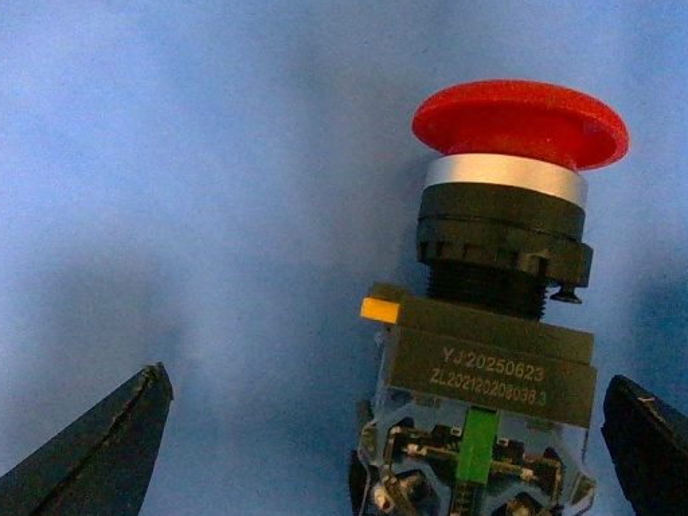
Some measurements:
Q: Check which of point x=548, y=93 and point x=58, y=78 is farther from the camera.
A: Point x=58, y=78 is deeper.
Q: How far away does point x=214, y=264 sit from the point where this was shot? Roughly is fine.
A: Roughly 12 cm.
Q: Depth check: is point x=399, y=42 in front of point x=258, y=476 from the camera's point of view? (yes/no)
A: No.
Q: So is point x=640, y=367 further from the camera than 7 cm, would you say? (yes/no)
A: Yes.
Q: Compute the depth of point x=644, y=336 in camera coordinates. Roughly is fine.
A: 11 cm.
